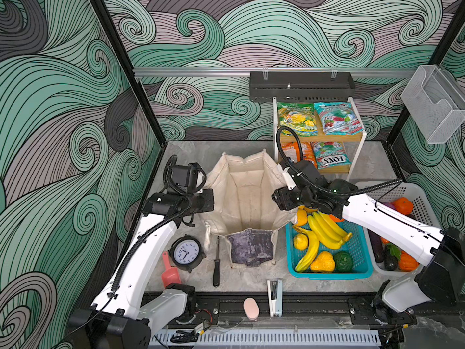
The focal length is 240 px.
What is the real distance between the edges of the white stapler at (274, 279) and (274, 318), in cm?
10.8
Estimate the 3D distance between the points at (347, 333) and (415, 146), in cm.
81.1
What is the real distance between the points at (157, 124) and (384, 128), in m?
1.137
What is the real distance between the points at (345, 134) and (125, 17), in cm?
85.0
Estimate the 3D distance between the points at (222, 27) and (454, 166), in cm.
97.5
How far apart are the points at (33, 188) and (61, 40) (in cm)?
40.5
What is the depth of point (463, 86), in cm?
82.0
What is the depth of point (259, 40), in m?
0.896
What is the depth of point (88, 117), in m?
0.765
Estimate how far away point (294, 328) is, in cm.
72.4
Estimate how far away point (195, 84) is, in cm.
103.4
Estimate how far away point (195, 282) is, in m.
0.808
